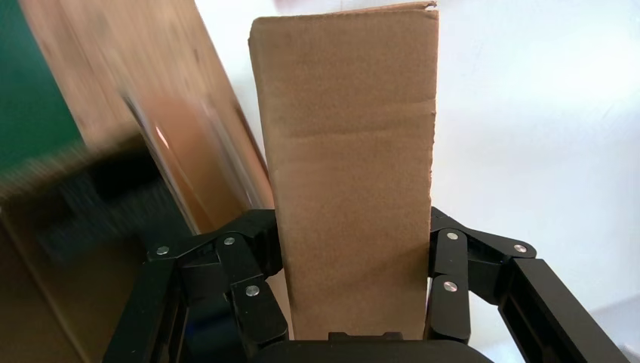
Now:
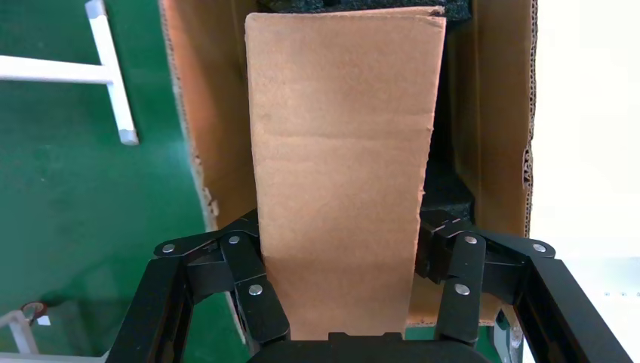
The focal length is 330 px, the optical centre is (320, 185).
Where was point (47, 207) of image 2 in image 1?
out of view
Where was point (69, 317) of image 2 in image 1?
out of view
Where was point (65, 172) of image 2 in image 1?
out of view
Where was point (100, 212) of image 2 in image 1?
out of view
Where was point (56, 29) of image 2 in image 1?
out of view
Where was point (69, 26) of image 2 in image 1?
out of view
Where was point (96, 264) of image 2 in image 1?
out of view
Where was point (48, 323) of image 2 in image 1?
out of view
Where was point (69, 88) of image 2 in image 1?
out of view
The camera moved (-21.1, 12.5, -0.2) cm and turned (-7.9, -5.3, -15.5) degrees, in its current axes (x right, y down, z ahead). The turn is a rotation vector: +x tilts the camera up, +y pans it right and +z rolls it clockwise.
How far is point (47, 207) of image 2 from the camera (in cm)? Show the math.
Same point in image 1: out of view, so can't triangulate
Depth by eye ≈ 166.5 cm
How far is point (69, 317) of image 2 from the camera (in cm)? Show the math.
Same point in image 1: out of view, so can't triangulate
Depth by eye ≈ 194.9 cm
